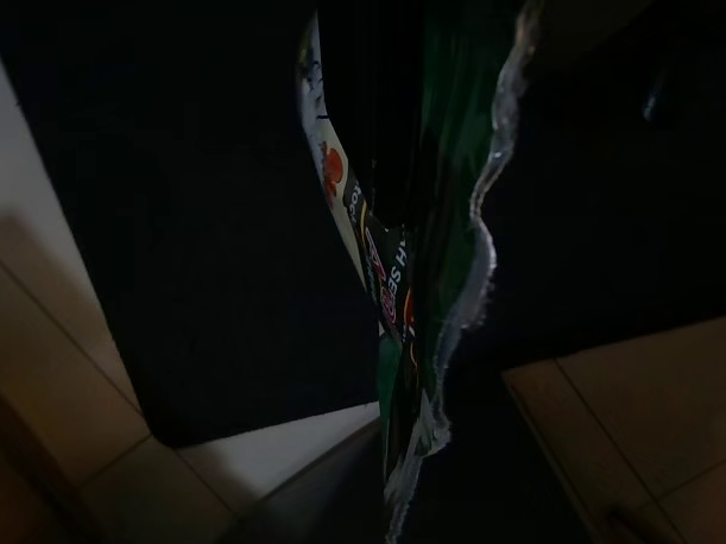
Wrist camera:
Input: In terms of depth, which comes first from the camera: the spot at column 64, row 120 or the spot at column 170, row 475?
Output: the spot at column 64, row 120
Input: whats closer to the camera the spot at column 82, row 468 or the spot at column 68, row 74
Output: the spot at column 68, row 74
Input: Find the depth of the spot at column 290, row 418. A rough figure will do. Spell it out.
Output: thirty inches
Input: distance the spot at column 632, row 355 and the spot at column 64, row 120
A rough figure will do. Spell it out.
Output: thirty-six inches
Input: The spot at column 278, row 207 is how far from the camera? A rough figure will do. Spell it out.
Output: twenty-seven inches
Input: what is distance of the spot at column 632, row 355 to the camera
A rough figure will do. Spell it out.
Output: twenty-eight inches
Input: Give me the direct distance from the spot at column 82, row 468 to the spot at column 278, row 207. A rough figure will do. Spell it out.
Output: twenty-four inches
